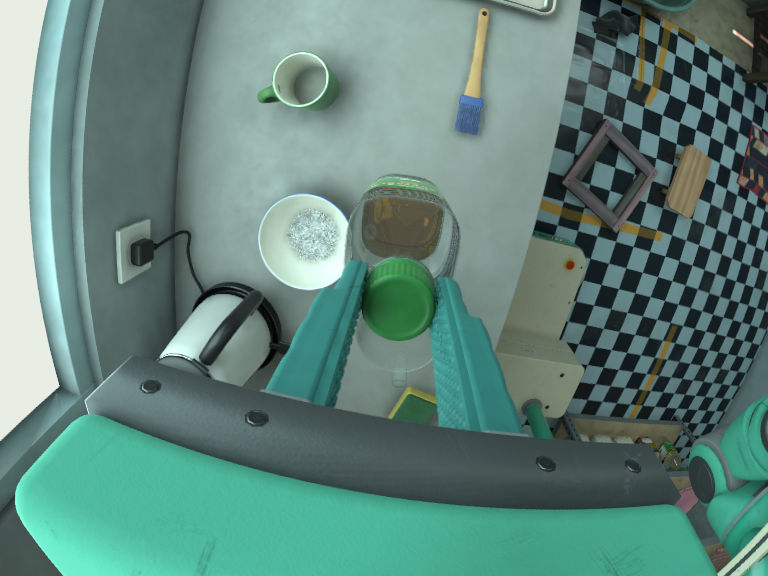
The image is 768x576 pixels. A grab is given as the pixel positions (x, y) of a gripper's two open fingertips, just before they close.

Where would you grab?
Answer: [[276, 106], [299, 49]]

